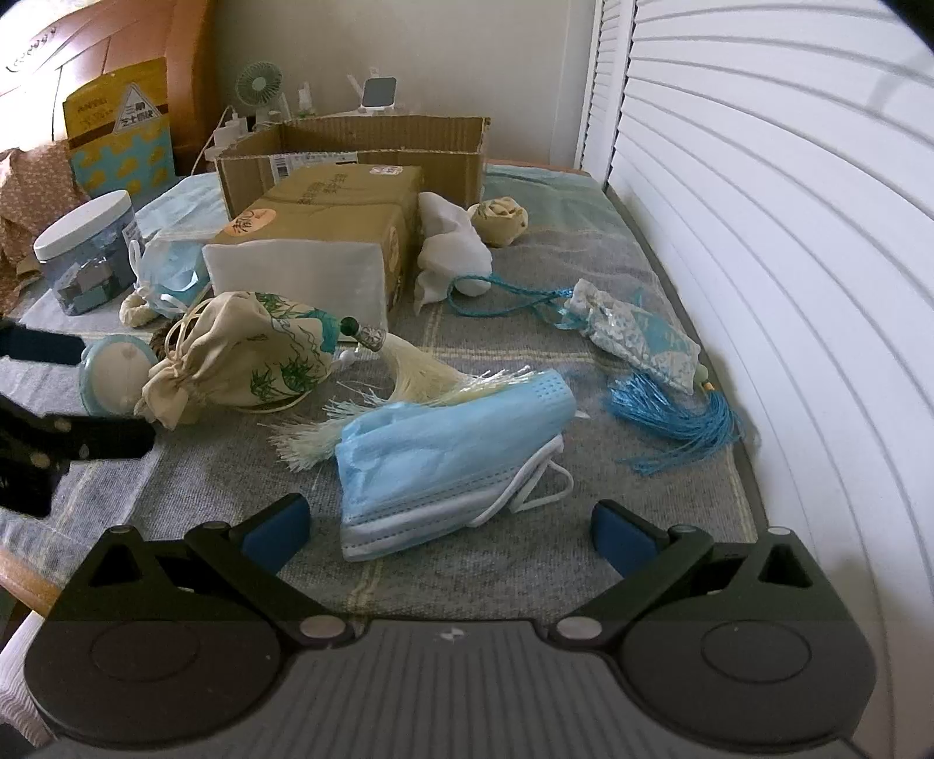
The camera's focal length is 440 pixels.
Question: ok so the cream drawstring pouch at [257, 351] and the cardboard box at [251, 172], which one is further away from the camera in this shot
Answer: That would be the cardboard box.

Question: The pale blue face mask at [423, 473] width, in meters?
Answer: Close to 0.040 m.

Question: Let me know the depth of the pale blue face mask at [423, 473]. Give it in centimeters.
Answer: Around 13.4 cm.

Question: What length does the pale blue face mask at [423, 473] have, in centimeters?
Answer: around 7.5 cm

